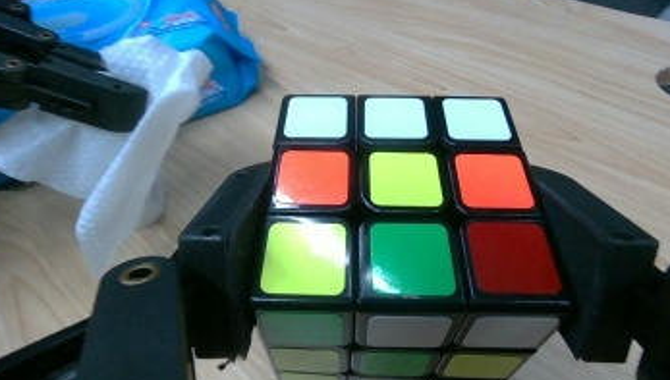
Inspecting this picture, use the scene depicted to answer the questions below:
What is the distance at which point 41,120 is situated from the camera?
0.615 ft

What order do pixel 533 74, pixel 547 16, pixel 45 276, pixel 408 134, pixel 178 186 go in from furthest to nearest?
pixel 547 16 > pixel 533 74 > pixel 178 186 > pixel 45 276 > pixel 408 134

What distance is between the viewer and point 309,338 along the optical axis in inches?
3.14

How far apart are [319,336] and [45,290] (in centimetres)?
21.7

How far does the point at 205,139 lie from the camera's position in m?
0.301

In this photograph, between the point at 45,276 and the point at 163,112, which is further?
the point at 45,276

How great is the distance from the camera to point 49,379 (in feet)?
0.207

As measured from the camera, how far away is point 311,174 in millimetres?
87

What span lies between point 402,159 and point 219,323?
0.048 meters

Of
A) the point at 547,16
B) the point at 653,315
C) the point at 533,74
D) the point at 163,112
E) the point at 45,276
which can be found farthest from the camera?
the point at 547,16

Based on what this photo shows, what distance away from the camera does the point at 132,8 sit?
11.74 inches

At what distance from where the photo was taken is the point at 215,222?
7.1 cm

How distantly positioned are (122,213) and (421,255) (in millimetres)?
147

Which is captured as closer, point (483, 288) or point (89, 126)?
point (483, 288)

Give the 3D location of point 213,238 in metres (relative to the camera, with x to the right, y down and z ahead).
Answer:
(-0.019, 0.008, 0.066)

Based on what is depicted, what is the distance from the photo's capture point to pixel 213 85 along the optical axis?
0.303 meters

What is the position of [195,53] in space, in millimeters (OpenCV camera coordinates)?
(-63, -62, 190)

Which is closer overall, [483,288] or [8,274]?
[483,288]

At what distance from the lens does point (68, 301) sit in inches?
8.82

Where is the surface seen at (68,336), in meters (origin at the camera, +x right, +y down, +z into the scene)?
(-0.040, 0.022, 0.065)

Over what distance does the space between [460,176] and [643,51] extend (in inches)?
13.02

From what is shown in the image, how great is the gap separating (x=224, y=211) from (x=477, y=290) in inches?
1.80
